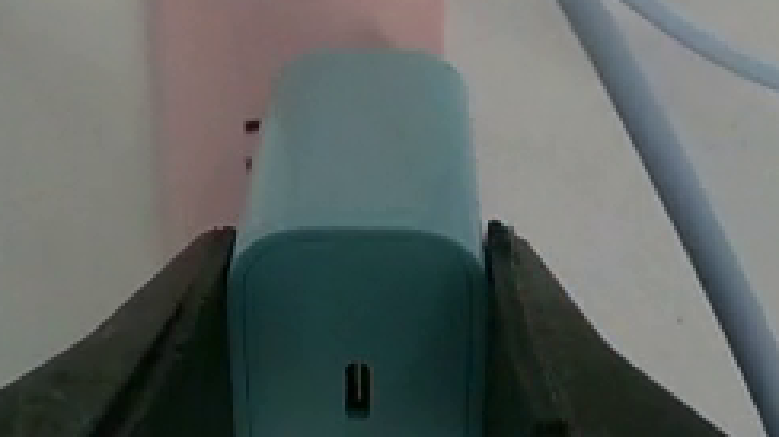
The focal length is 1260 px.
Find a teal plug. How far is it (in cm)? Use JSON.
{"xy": [362, 263], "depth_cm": 12.9}
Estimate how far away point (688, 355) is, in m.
0.270
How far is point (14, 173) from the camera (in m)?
0.216
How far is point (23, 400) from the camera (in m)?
0.094
